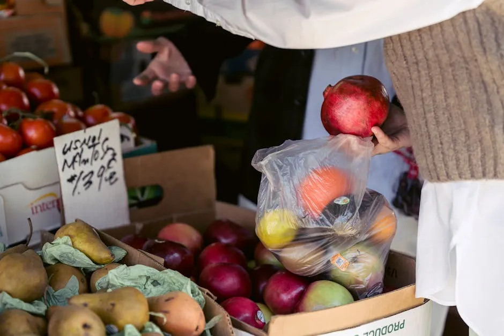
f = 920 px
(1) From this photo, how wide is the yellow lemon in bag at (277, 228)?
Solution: About 0.06 m
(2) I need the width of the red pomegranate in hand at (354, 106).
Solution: About 0.10 m
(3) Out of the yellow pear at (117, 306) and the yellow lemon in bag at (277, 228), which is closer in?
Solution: The yellow pear
